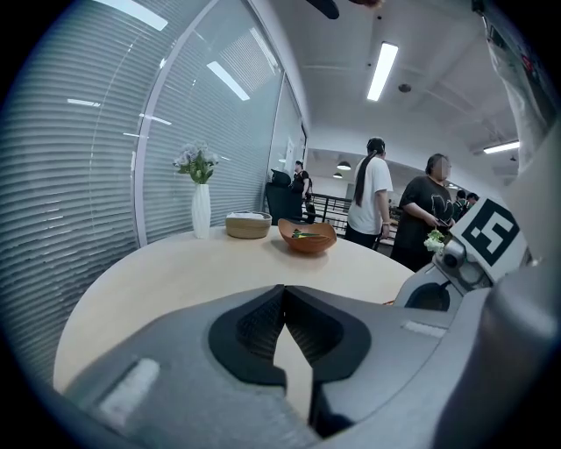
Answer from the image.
[request] Find the depth of the point at [179, 235].
[reply] 0.47 meters
[request] Quick one: depth of the point at [337, 179]?
[reply] 3.47 meters
[request] Looking at this photo, what's the depth of the point at [207, 260]?
[reply] 0.35 meters
[request] Work out how far the point at [386, 119] is from the point at [159, 254].
[reply] 4.47 meters
